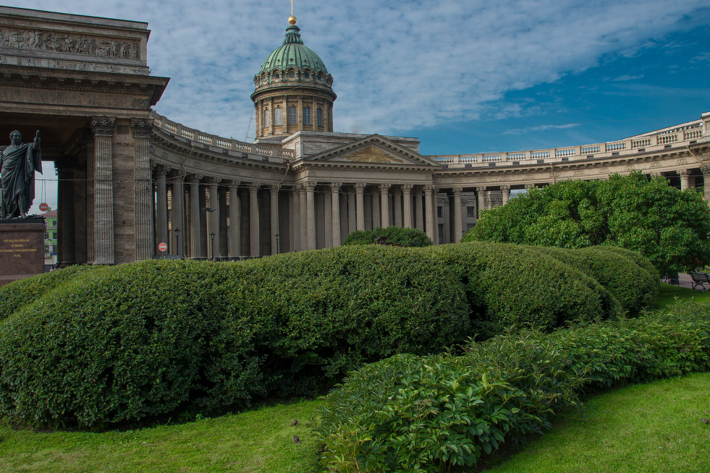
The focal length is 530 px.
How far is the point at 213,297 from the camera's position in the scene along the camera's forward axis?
8.62 m

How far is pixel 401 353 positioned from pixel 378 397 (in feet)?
8.43

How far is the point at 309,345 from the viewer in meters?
8.76

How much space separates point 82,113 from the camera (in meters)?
28.1

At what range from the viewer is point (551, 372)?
24.0ft

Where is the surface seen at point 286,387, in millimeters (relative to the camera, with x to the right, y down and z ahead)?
(-1174, 2584, 9195)

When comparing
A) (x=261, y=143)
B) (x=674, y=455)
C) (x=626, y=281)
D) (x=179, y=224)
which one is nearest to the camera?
(x=674, y=455)

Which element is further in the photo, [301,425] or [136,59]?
[136,59]

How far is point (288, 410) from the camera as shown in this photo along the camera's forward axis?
8548mm

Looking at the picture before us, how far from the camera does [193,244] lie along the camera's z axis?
4149 centimetres

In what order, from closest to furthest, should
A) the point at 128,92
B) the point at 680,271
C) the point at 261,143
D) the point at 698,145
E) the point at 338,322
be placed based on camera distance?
1. the point at 338,322
2. the point at 680,271
3. the point at 128,92
4. the point at 698,145
5. the point at 261,143

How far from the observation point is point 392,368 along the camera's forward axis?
24.7ft

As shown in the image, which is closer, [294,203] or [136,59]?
[136,59]

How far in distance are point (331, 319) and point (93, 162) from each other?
2583 centimetres

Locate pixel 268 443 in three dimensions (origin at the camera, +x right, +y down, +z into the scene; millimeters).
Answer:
(-1136, 2719, 7067)

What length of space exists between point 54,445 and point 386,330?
507 centimetres

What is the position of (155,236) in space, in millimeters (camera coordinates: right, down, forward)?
(-15632, -49, 42092)

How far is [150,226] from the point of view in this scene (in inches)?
1195

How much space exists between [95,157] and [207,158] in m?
14.6

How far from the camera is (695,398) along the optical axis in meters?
7.82

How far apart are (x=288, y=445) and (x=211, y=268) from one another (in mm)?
3584

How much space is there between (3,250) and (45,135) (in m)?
17.5

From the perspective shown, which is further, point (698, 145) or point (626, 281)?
point (698, 145)
